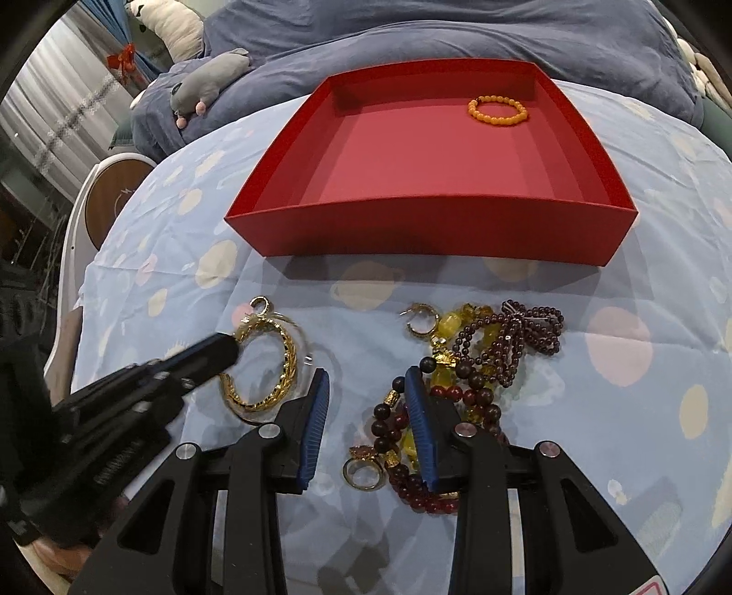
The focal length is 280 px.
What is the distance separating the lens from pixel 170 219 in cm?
30.7

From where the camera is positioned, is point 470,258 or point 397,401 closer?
point 397,401

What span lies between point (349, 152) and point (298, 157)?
0.048m

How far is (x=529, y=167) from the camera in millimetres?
173

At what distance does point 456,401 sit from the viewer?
0.386 feet

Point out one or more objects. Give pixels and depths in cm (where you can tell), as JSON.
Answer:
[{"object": "small gold hoop earring", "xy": [422, 320]}, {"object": "red open box", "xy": [430, 228], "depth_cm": 14.1}, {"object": "gold bangle", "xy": [274, 366]}, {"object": "gold ring", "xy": [363, 471]}, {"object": "grey plush toy", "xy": [206, 82]}, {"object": "orange bead bracelet", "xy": [498, 109]}]

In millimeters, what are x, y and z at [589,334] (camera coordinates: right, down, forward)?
(119, 14, 117)

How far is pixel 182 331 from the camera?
0.670 ft

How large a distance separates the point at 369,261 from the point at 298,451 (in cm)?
12.7

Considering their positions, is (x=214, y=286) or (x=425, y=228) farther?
(x=214, y=286)

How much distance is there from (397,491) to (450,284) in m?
0.112

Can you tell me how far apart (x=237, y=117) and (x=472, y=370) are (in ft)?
3.471

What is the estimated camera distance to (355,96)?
0.271m

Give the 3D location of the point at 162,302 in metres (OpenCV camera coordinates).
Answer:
(-0.208, -0.005, 0.232)

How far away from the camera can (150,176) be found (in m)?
0.487

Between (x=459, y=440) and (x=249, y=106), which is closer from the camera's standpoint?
(x=459, y=440)

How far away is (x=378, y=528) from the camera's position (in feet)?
0.358

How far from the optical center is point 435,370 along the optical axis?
130 millimetres
